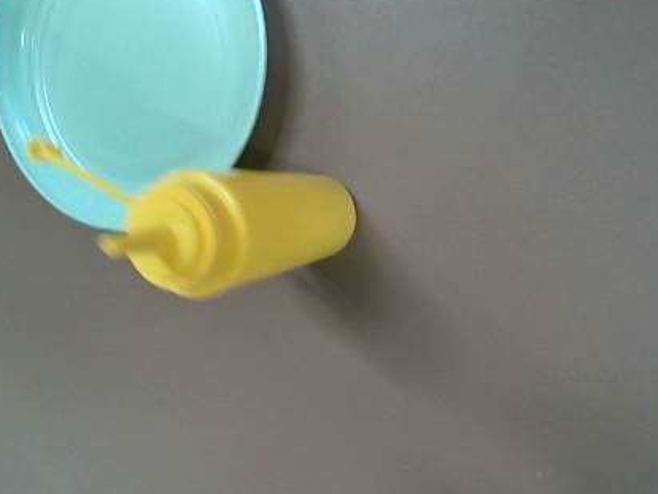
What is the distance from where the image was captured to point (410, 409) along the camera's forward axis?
34.7 centimetres

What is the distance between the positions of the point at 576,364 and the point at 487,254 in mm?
73

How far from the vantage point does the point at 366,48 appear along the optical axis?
34.1 centimetres

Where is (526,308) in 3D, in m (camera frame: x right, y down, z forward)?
(0.103, 0.033, 0.321)

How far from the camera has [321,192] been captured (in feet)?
1.030

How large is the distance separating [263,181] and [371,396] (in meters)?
0.156

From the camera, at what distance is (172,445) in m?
0.410

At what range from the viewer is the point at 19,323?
1.473ft

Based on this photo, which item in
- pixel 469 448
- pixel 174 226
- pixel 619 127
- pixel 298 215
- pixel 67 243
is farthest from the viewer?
pixel 67 243

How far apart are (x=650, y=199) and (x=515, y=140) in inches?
2.77

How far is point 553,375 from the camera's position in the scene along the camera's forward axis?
0.318 meters

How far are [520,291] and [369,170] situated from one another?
104 millimetres

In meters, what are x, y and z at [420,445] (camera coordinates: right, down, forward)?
(0.053, 0.115, 0.347)

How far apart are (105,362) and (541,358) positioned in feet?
0.947

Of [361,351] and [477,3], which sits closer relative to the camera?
[477,3]

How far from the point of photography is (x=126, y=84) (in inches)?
15.38

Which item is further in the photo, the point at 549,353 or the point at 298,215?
the point at 549,353

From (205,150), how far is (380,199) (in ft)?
0.360

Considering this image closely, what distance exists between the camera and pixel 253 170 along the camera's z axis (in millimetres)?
371

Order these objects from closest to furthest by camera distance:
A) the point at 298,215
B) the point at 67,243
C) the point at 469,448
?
the point at 298,215, the point at 469,448, the point at 67,243

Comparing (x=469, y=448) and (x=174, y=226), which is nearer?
(x=174, y=226)

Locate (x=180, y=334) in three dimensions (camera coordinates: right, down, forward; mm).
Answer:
(-98, 58, 400)

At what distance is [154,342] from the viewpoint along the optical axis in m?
0.408
